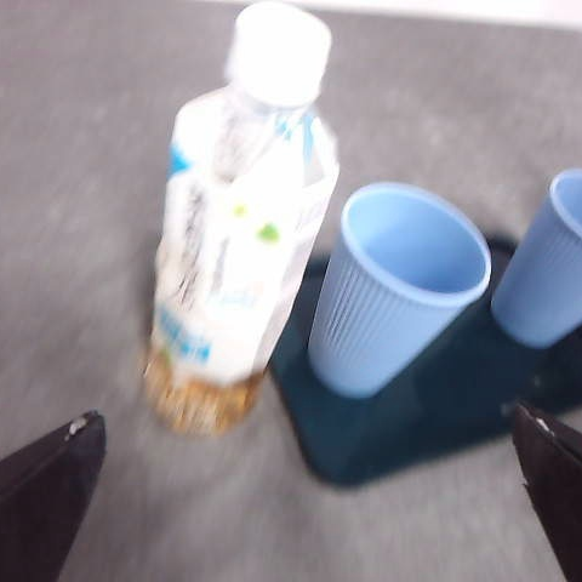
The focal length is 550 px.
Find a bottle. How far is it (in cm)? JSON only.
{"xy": [255, 169], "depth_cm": 18.4}
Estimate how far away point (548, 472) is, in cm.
10.5
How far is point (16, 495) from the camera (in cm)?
9.1
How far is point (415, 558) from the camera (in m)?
0.290
